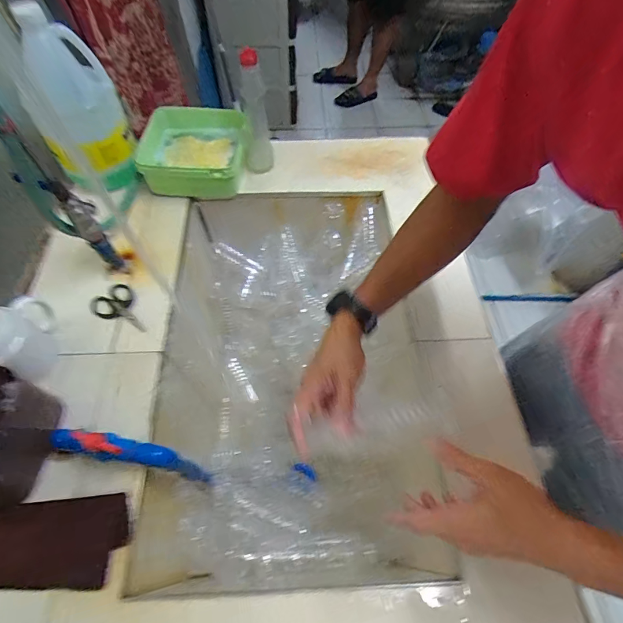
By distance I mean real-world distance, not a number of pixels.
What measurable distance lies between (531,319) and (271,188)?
1198 mm

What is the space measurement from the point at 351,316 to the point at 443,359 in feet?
1.054

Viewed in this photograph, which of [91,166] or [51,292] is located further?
[91,166]

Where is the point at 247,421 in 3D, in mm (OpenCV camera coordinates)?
(-133, 227, 774)

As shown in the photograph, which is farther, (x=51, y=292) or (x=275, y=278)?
(x=275, y=278)

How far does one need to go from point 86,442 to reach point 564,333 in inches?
25.10

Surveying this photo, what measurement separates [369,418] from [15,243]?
0.611m

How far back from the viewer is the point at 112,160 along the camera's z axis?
0.719 m

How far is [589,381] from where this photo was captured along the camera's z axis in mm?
477

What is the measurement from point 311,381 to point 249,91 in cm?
55.1

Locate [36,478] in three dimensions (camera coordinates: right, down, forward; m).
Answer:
(-0.356, 0.217, 0.488)

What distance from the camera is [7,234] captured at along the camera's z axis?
1.924 feet

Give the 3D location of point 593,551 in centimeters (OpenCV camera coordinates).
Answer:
(21.8, 18.6, 29.1)

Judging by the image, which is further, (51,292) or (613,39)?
(51,292)

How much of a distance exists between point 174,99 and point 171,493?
1.378 meters

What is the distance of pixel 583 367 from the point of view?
48.7cm

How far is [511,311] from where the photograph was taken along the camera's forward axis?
58.38 inches

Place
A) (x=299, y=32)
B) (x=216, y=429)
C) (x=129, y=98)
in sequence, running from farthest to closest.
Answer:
(x=299, y=32)
(x=129, y=98)
(x=216, y=429)

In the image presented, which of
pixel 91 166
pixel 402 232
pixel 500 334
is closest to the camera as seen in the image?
pixel 402 232

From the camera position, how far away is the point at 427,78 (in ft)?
7.805

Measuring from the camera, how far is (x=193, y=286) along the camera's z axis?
837 mm

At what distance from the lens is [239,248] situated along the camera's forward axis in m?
0.821

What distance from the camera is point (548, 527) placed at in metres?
0.309
